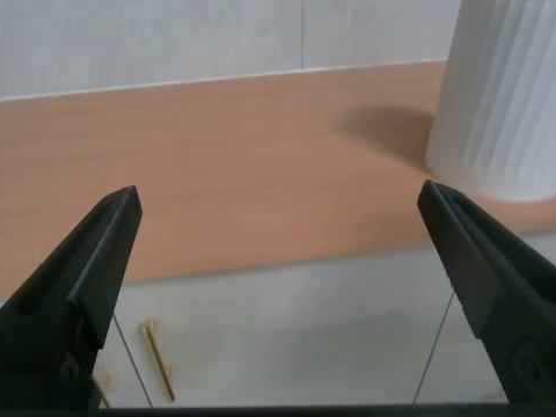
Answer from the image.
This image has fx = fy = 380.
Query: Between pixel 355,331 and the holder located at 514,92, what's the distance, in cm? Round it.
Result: 32
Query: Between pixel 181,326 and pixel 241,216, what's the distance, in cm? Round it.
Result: 14
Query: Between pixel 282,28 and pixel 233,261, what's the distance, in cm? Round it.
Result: 64
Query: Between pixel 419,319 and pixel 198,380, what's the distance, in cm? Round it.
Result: 30
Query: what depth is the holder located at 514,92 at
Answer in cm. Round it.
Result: 38
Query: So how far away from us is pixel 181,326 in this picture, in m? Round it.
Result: 0.41
